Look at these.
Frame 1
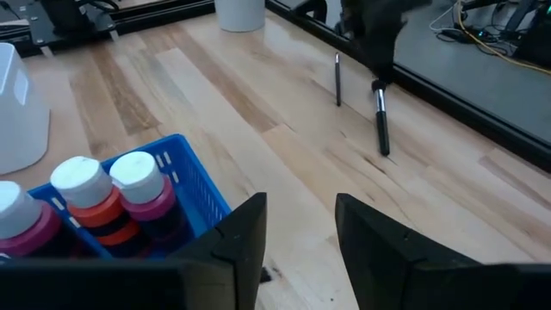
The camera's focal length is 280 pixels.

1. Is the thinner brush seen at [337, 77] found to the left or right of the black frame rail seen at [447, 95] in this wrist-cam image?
Left.
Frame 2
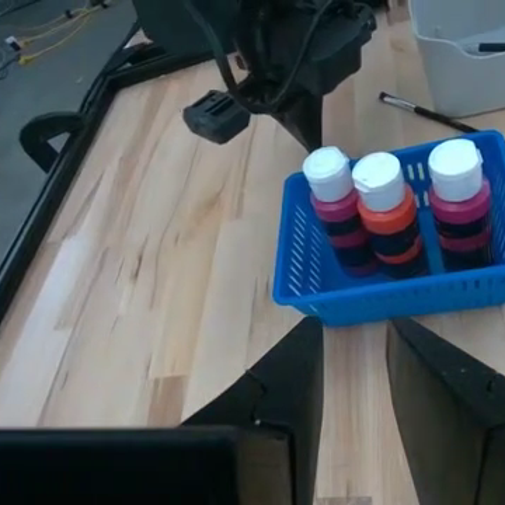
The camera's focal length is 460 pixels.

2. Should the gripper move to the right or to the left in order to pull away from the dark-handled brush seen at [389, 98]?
Left.
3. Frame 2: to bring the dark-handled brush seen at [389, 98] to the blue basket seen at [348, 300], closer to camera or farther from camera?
Closer.
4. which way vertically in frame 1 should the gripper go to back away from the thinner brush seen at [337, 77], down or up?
Down.
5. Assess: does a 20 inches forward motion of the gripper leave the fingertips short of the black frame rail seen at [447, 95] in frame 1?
No.
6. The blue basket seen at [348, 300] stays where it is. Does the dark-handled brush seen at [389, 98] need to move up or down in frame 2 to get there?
Down.
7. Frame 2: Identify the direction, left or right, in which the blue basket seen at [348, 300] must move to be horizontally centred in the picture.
Left.
